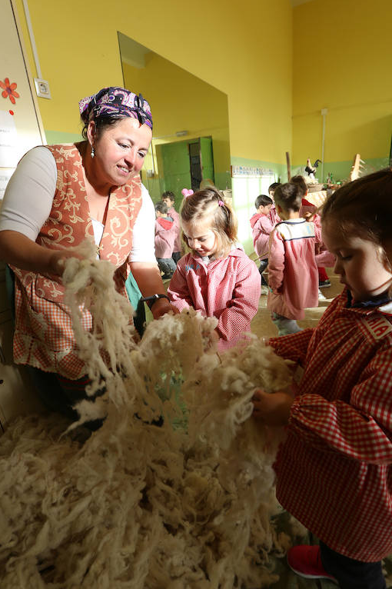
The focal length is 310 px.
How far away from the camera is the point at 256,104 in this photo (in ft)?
14.7

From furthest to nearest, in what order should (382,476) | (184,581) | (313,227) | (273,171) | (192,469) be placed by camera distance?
(273,171) > (313,227) > (192,469) > (184,581) > (382,476)

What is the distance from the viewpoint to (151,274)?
1.34 metres

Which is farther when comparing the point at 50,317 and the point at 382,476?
the point at 50,317

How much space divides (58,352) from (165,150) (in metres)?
2.02

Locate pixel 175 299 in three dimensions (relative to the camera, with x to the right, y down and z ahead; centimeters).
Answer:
(-10, 2, 152)

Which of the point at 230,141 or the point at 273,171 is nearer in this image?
the point at 230,141

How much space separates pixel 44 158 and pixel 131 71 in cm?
143

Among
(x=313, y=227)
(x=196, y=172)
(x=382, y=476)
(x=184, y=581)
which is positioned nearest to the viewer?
(x=382, y=476)

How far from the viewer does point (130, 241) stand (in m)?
1.24

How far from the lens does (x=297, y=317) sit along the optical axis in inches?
85.2

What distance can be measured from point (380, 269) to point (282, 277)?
150 centimetres

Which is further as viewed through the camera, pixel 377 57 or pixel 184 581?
pixel 377 57

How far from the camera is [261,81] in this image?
464 centimetres

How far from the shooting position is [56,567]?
0.88 meters

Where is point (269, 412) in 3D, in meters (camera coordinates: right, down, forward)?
(0.17, 0.27, 0.71)

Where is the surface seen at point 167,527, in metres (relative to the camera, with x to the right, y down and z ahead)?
(-0.09, 0.78, 1.04)

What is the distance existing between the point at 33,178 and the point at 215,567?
4.13 ft

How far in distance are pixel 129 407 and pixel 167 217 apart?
6.89 ft

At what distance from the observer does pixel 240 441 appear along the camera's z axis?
762 mm

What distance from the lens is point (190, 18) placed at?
2676 millimetres

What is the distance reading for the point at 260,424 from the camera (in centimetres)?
75

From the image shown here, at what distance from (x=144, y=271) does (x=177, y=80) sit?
2068 millimetres
